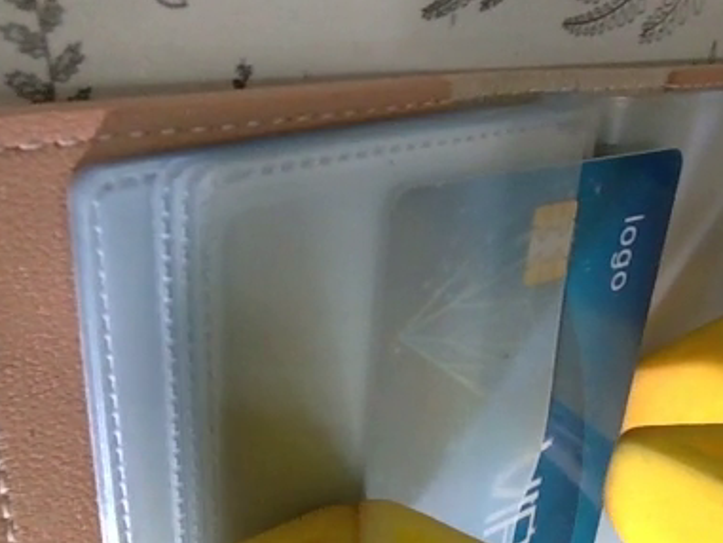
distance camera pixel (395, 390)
Maybe 91 mm.
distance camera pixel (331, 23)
Maybe 80 mm.
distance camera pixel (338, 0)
Maybe 80 mm.
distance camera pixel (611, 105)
Maybe 107 mm.
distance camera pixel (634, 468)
Maybe 105 mm.
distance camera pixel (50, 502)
Maybe 73 mm.
